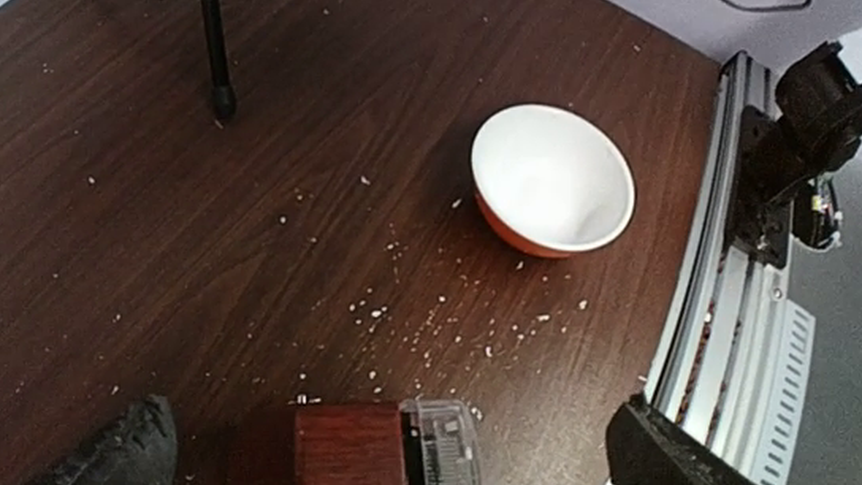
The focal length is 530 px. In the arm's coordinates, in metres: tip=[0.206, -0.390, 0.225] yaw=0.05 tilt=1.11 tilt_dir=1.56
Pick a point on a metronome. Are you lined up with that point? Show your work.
Metronome: at (369, 482)
Going straight down, the gripper lands at: (382, 448)
Offset right in the picture ≈ -0.003 m
Offset up in the picture ≈ -0.008 m
Picture right, in the arm's axes = (cos(yaw), sin(yaw)) = (cos(0.05), sin(0.05)) = (0.999, 0.050)
Picture up, in the arm's axes = (-sin(yaw), cos(yaw)) = (-0.050, 0.999)
Move = offset right × picture right + offset up × picture up = -0.003 × (0.999, 0.050) + (-0.008) × (-0.050, 0.999) = (-0.003, -0.008) m
Target = tip + move = (0.206, -0.390) + (-0.003, -0.008) = (0.203, -0.398) m
Length of the move = √((-0.003)² + (-0.008)²) = 0.009 m
Lined up (within 0.02 m)? 0.009 < 0.02, so yes
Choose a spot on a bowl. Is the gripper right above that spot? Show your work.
Bowl: at (553, 178)
Going straight down, the gripper lands at: (382, 448)
Offset right in the picture ≈ 0.141 m
Offset up in the picture ≈ 0.216 m
Picture right, in the arm's axes = (cos(yaw), sin(yaw)) = (cos(0.05), sin(0.05)) = (0.999, 0.050)
Picture up, in the arm's axes = (-sin(yaw), cos(yaw)) = (-0.050, 0.999)
Move = offset right × picture right + offset up × picture up = 0.141 × (0.999, 0.050) + 0.216 × (-0.050, 0.999) = (0.130, 0.223) m
Target = tip + move = (0.206, -0.390) + (0.130, 0.223) = (0.336, -0.167) m
Length of the move = √(0.130² + 0.223²) = 0.258 m
Lined up (within 0.02 m)? 0.258 ≥ 0.02, so no
